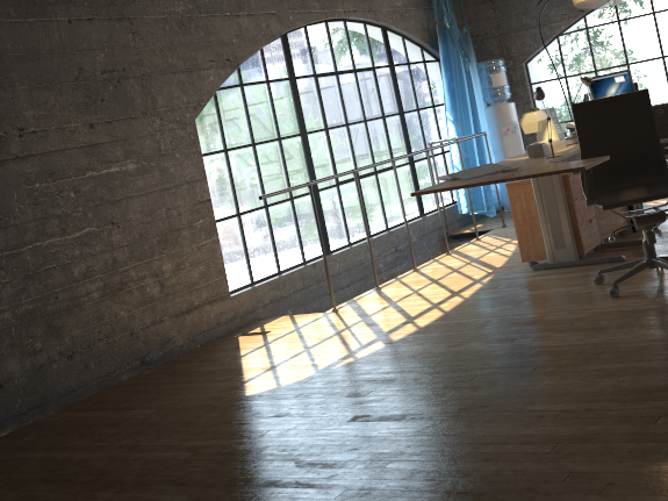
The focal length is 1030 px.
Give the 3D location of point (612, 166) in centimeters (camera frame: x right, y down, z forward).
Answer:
(156, -47, 571)

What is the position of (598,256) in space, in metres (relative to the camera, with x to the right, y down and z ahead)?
(1.70, 0.03, 6.61)

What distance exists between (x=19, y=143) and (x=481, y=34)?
19.0 ft

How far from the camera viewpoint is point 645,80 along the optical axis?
23641mm

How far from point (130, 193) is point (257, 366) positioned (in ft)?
4.42

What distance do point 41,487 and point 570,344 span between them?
2296 millimetres

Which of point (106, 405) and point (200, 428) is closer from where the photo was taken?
point (200, 428)

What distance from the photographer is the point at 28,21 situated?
5.57m

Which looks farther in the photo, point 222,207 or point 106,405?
point 222,207

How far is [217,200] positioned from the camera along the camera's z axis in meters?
36.9

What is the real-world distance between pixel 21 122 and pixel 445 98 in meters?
4.84

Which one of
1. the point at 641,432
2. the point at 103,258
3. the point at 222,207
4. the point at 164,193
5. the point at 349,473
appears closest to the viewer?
the point at 641,432

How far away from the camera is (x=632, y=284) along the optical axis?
5589 mm

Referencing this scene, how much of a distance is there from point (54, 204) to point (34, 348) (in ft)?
2.51

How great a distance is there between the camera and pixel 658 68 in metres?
23.2

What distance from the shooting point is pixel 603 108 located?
564 centimetres

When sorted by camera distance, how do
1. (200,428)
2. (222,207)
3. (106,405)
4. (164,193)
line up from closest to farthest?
1. (200,428)
2. (106,405)
3. (164,193)
4. (222,207)

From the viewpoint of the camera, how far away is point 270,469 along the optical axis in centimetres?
386

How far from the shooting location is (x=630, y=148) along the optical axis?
5.67 m

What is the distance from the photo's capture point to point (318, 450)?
3.95 m

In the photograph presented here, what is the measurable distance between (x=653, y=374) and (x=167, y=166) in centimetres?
344

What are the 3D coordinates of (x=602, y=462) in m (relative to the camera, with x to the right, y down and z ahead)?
(0.82, 0.64, 3.23)

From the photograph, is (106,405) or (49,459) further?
(106,405)
